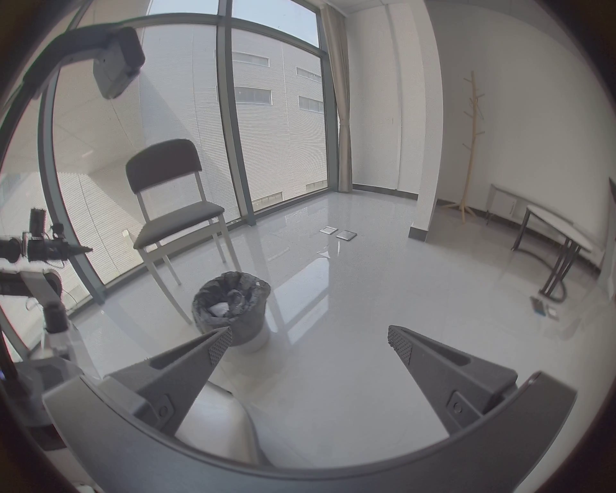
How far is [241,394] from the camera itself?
0.383 m

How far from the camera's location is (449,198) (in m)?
1.652

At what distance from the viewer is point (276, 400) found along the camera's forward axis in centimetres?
38.7
